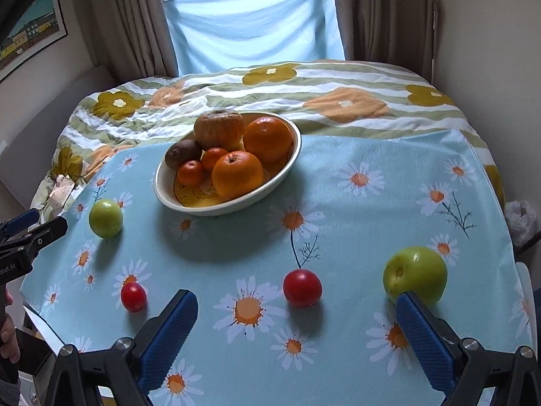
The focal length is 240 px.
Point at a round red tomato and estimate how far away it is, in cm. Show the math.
Pixel: (302, 287)
Edges: (291, 271), (313, 305)
Size in the image = sqrt((313 - 291)^2 + (305 - 271)^2) = 40 px
Actual size: about 3.3 cm
Distance from the camera = focal length * actual size / size in the image = 240 * 3.3 / 40 = 19.8 cm
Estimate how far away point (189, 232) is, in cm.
25.8
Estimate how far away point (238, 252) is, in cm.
23.5
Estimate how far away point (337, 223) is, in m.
0.244
